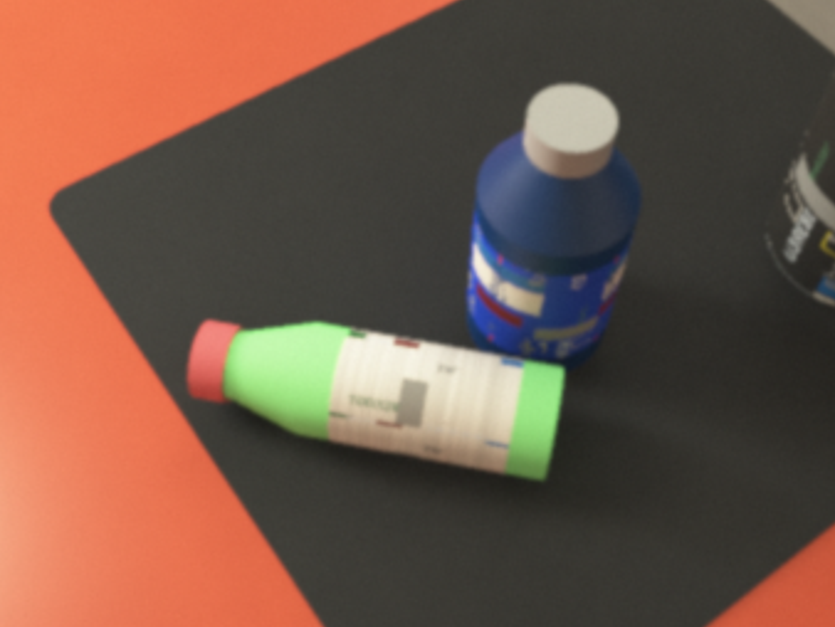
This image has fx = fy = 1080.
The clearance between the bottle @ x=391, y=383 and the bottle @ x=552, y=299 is 0.9 centimetres.
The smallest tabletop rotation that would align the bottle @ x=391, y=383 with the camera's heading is 79 deg.
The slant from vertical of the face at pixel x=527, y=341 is 0 deg.
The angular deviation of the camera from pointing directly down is 32 deg.
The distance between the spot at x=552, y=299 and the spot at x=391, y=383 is 6.6 centimetres.
